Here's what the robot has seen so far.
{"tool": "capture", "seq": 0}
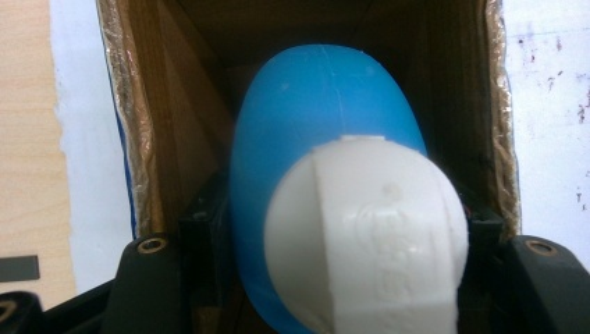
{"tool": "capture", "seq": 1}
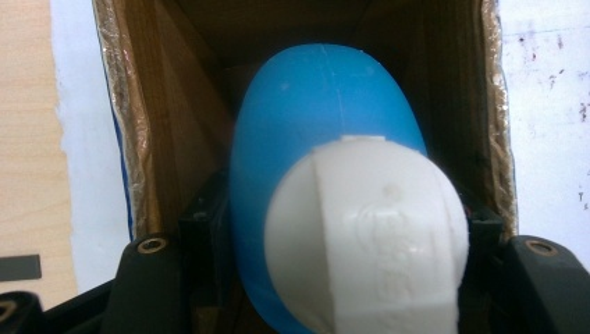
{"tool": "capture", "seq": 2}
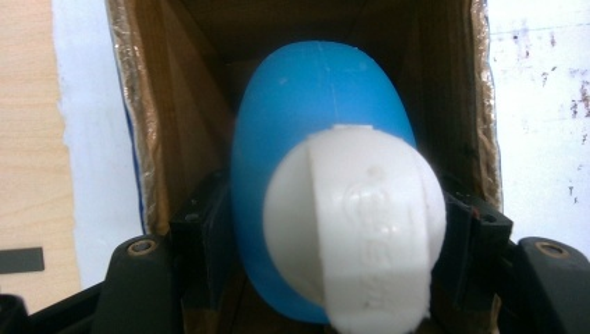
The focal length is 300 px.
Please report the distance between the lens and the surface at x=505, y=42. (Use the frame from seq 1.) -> 9.5 inches
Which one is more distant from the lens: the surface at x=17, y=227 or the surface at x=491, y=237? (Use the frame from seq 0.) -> the surface at x=17, y=227
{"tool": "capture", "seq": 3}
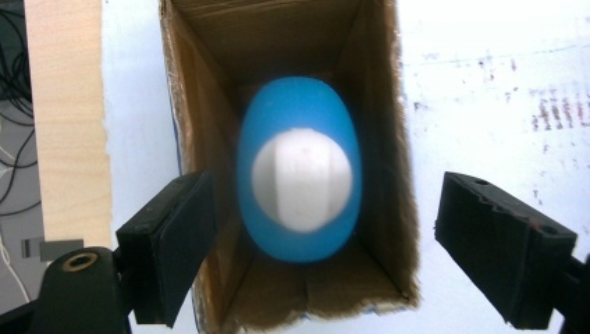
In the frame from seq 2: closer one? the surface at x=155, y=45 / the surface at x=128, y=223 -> the surface at x=155, y=45
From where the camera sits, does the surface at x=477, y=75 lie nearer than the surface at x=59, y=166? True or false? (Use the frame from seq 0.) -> true
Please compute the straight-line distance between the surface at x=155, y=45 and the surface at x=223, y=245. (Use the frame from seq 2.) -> 2.5 inches
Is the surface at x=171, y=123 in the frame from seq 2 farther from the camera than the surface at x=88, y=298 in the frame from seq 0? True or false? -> true
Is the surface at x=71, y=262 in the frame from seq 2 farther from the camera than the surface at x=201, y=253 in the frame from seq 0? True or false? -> true
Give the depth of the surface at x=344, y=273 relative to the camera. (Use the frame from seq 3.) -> 6.3 inches
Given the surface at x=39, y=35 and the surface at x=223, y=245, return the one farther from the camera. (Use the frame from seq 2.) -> the surface at x=39, y=35
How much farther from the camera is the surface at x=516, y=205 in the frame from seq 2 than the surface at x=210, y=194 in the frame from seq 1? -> 6.8 inches
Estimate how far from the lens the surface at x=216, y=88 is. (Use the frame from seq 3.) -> 7.5 inches
